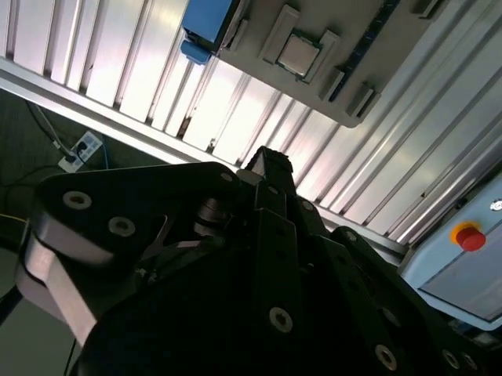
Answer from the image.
open gripper how much for the red button at pixel x=471, y=239? Use a full sentence.
The width of the red button at pixel x=471, y=239 is 3.2 centimeters.
